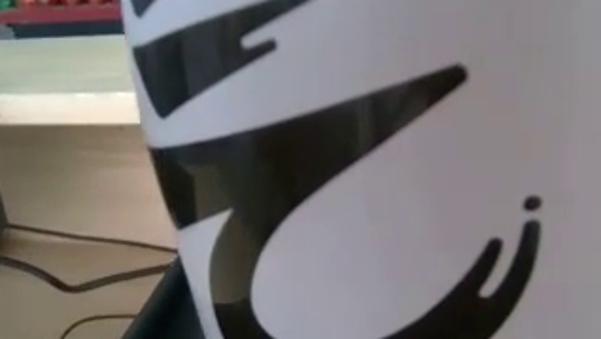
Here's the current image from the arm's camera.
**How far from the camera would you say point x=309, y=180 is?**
0.05 meters.

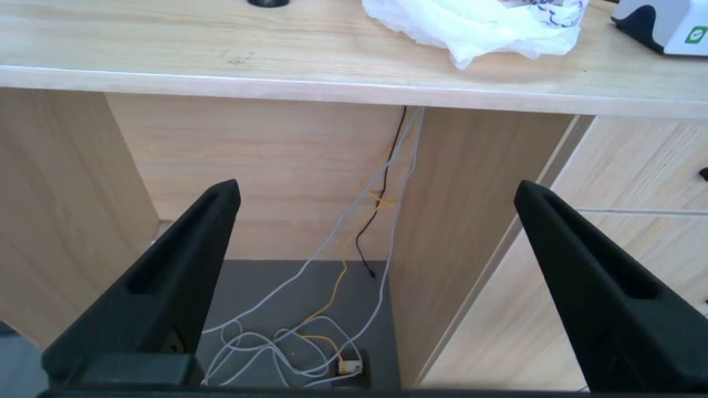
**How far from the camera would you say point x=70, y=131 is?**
0.75 meters.

